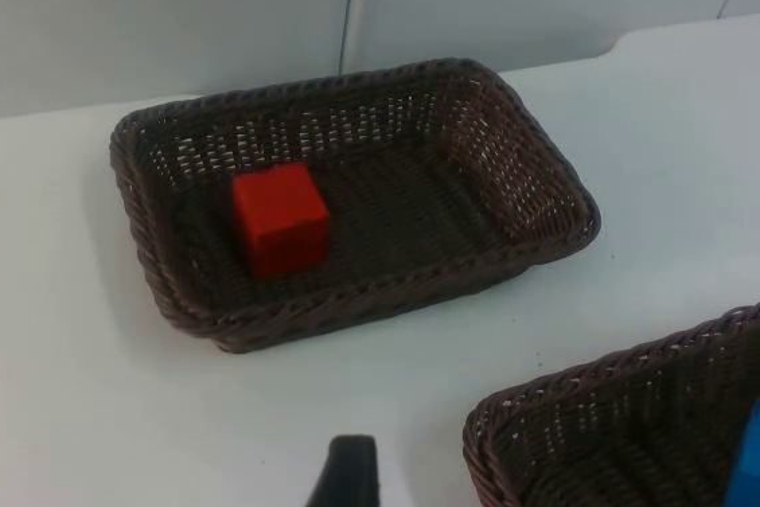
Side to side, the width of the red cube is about 6 centimetres.
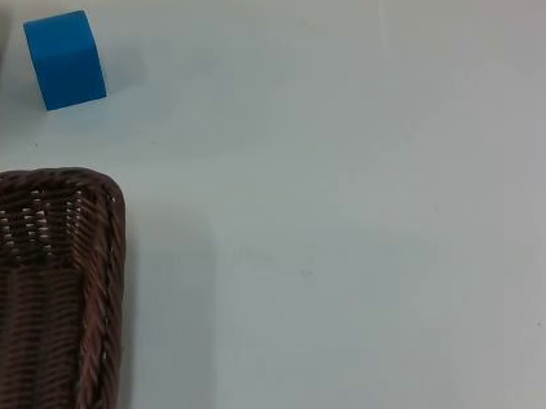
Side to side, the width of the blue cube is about 5 centimetres.
